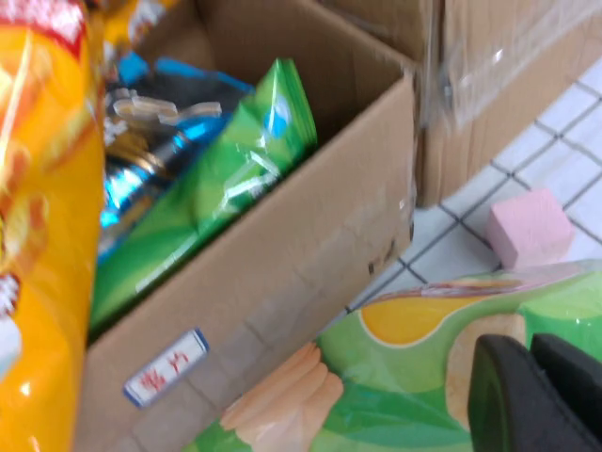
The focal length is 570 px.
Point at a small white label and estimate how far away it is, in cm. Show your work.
Location: (166, 368)
Edges: (130, 399), (204, 338)
Size in the image = √((204 − 130)² + (399 − 338)²) = 96 px
True size ≈ 4.1 cm
Distance = focal length × true size / size in the image = 570 × 4.1 / 96 = 24.3 cm
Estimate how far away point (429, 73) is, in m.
0.271
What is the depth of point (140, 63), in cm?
32.9
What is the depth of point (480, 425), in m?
0.107
